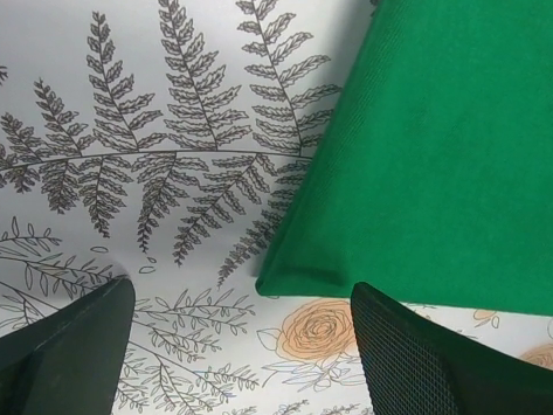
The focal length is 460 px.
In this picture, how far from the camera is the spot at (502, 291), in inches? approx. 8 in
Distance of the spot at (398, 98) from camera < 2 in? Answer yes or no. no
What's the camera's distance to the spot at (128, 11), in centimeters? approx. 10 cm
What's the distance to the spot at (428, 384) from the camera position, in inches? approx. 3 in
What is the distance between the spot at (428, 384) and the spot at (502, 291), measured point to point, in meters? approx. 0.12 m
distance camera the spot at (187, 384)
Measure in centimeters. approx. 18 cm
